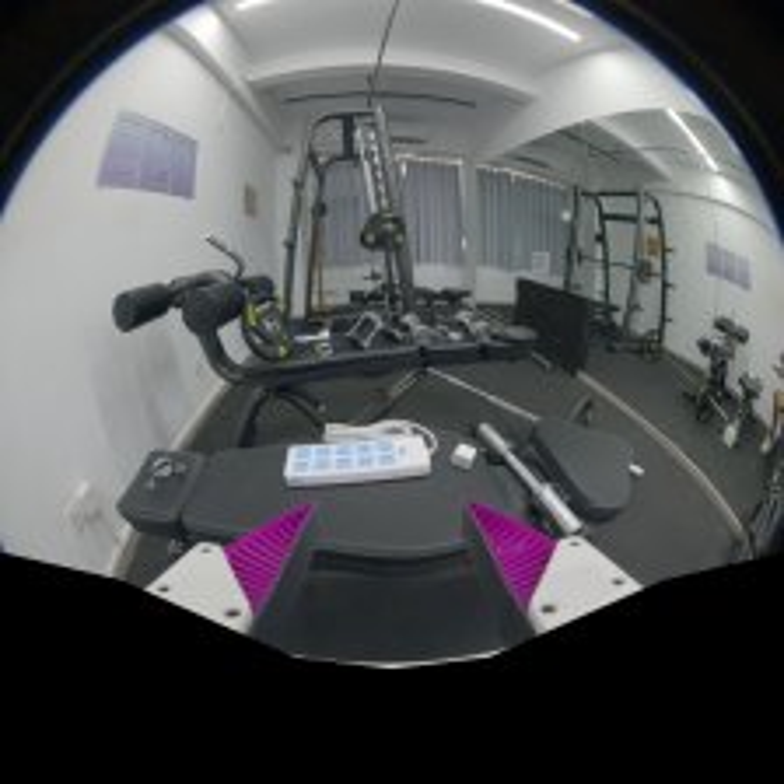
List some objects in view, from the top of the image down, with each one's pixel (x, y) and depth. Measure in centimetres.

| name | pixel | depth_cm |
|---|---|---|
| gray curtain | [432, 190] | 401.1 |
| gray curtain | [344, 194] | 382.0 |
| gray curtain | [519, 215] | 428.6 |
| black flat panel | [561, 323] | 243.9 |
| small white adapter | [463, 453] | 62.0 |
| white power strip | [376, 460] | 61.2 |

